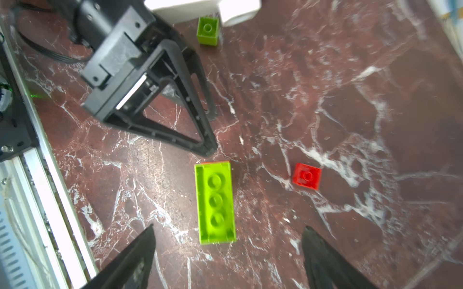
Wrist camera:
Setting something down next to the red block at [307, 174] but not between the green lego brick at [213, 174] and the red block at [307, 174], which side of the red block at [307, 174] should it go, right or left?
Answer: Right.
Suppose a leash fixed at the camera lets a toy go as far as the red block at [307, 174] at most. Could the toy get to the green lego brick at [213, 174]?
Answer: Yes.
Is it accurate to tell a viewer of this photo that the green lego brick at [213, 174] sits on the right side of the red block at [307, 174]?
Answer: No.
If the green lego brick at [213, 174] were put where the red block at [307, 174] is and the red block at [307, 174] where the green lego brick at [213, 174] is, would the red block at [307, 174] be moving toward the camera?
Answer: Yes.
